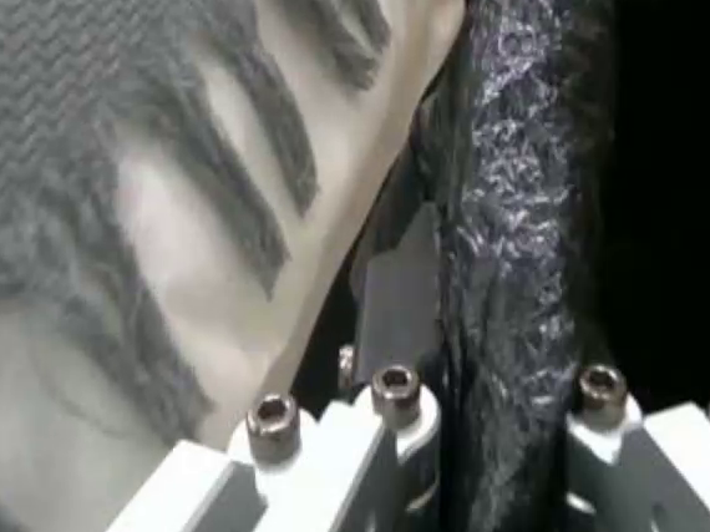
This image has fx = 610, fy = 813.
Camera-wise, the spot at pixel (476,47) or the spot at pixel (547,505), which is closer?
the spot at pixel (547,505)

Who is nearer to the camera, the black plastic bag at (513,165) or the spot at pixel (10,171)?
the black plastic bag at (513,165)

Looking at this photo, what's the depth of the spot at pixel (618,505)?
8.5 centimetres

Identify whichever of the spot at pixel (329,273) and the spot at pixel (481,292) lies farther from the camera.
the spot at pixel (329,273)

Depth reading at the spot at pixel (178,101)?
27.1 centimetres

